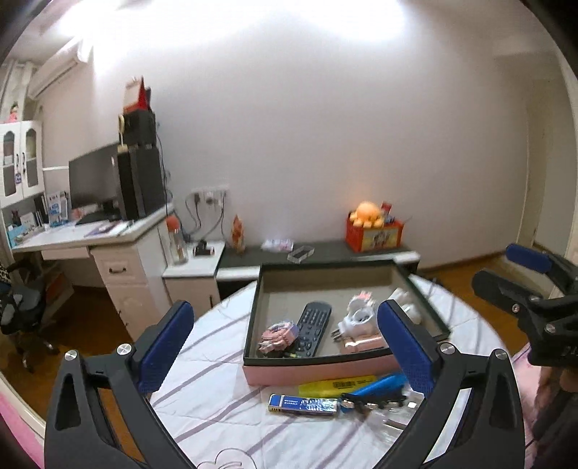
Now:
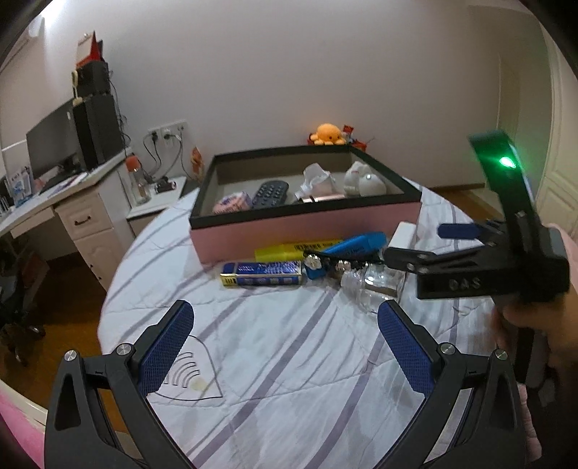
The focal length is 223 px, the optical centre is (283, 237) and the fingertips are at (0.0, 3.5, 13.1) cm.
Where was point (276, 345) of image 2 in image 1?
[308, 464]
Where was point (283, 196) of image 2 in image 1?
[325, 322]
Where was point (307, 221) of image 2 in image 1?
[346, 366]
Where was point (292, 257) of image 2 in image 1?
[329, 394]
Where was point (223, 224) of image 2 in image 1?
[272, 366]
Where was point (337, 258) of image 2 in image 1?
[366, 400]
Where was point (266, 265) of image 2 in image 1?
[308, 401]
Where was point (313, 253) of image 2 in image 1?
[348, 397]
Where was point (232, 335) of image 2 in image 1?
[274, 454]
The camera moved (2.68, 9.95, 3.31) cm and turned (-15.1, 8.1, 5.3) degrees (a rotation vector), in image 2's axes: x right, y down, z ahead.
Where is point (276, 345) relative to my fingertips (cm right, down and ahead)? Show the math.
In image 1: (308, 464)
Lens distortion: too large to triangulate
Depth ≈ 15.8 cm
Right of the camera ≈ -0.5 cm
Down from the camera ≈ 8.4 cm
From the fingertips = (right, down, depth) − fingertips = (-0.5, 8.4, 15.8) − (0.0, 3.5, 13.1) = (-0.5, 4.9, 2.7) cm
Would the fingertips close on that exact spot? no
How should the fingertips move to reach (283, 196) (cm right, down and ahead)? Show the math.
In image 1: (325, 322)
Lens distortion: too large to triangulate
Depth ≈ 32.2 cm
Right of the camera = (x − centre x) × depth ÷ focal length = (283 − 283) × 32.2 ÷ 223 = 0.0 cm
Down from the camera = (y − centre y) × depth ÷ focal length = (196 − 237) × 32.2 ÷ 223 = -5.9 cm
From the fingertips = (right, down, depth) − fingertips = (0.0, -5.9, 32.2) − (0.0, 3.5, 13.1) = (0.0, -9.4, 19.1) cm
Would the fingertips close on that exact spot? no
